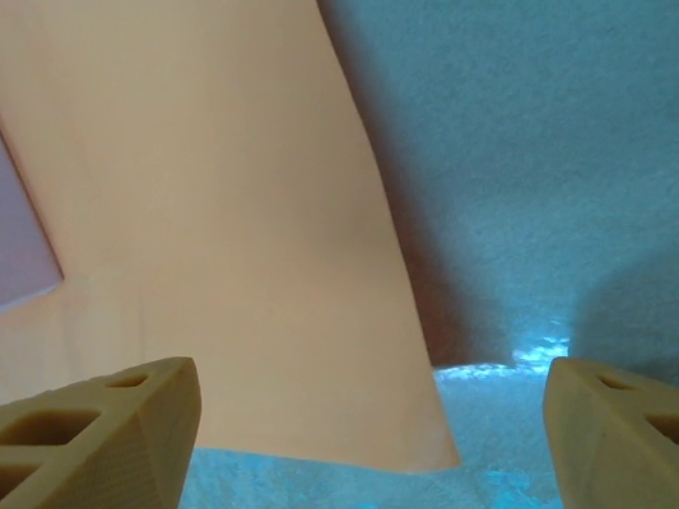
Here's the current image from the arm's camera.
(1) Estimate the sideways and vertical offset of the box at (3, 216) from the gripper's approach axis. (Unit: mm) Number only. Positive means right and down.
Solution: (-155, 27)
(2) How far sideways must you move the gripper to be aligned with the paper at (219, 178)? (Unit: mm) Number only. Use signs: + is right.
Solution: -44
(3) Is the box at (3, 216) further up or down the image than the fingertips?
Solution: up
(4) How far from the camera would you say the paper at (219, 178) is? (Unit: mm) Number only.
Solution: 144
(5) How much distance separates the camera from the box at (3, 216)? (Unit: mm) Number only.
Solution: 208
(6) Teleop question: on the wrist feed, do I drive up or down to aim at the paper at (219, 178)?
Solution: up
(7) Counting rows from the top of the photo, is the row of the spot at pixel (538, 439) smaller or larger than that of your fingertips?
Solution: larger
